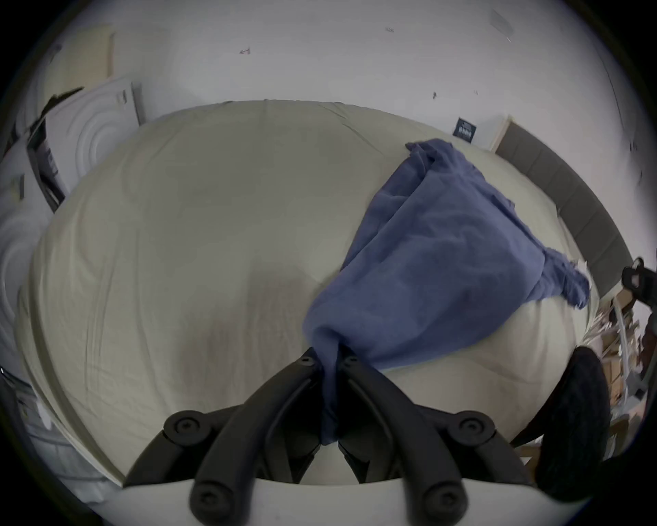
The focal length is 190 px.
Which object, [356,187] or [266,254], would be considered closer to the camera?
[266,254]

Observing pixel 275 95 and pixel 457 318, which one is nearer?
pixel 457 318

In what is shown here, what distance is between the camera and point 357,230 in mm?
193

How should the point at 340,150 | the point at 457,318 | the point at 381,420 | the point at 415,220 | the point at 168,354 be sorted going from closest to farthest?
1. the point at 381,420
2. the point at 168,354
3. the point at 457,318
4. the point at 415,220
5. the point at 340,150

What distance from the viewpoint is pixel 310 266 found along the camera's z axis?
16.2cm

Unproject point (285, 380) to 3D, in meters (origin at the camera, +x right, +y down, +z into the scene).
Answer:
(-0.018, 0.049, 0.070)

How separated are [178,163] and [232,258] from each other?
9.64 inches

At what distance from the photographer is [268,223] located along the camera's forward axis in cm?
18.1

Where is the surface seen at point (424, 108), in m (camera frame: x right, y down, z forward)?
(0.529, -0.858, 0.765)

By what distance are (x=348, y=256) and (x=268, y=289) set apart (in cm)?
7.5

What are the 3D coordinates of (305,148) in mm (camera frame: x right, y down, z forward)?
(-39, -193, 288)

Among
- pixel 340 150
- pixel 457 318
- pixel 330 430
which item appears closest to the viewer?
pixel 330 430

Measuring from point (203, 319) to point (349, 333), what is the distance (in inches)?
4.19

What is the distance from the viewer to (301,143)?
0.978 ft

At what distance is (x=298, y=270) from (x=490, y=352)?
204 mm

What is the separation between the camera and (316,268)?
0.162 m

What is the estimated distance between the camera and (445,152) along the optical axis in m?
0.312

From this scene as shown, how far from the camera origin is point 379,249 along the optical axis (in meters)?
0.178

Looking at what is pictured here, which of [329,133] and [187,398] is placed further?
[329,133]

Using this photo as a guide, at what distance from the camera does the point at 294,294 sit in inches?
5.78

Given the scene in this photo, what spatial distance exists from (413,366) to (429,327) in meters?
0.033

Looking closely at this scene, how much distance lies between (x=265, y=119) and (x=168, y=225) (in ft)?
1.297

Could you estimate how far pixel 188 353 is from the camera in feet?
0.349
